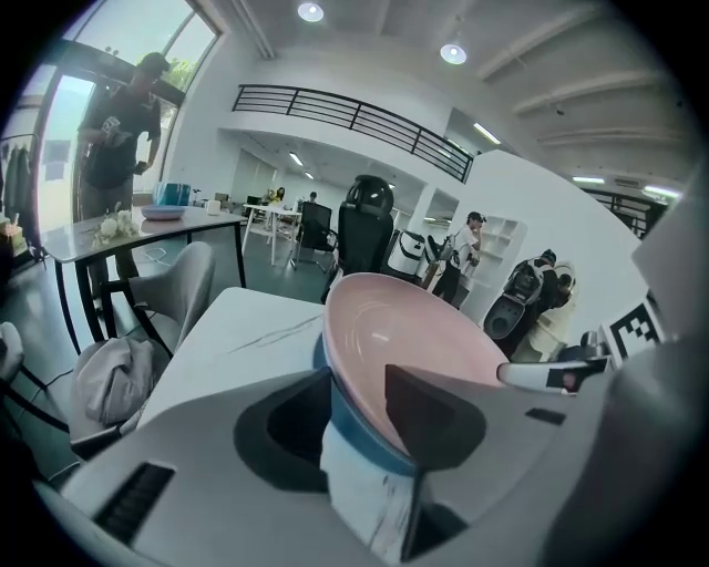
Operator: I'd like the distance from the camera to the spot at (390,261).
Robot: 3.44 m
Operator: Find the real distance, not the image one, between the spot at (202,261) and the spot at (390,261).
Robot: 3.37 m
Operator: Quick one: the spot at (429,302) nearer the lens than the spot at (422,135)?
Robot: yes
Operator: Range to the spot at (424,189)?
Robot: 3.43 m
